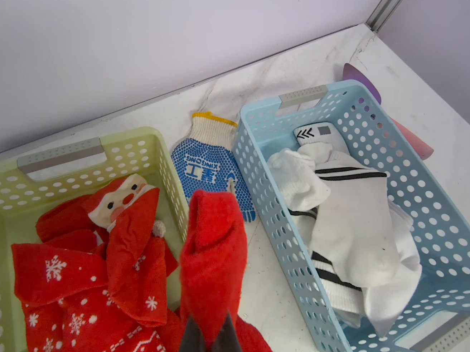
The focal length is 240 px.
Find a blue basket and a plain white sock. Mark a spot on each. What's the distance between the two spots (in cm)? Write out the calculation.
Blue basket: pixel (462, 279), depth: about 29.4 cm
Plain white sock: pixel (302, 188), depth: about 29.2 cm
Difference in the image plane: about 22.3 cm
Depth difference = 29.4 - 29.2 = 0.2 cm
Distance = sqrt(difference in the image plane^2 + depth difference^2) = sqrt(22.3^2 + 0.2^2) = 22.3 cm
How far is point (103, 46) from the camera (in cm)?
30.5
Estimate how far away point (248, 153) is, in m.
0.311
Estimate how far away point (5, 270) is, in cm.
26.4
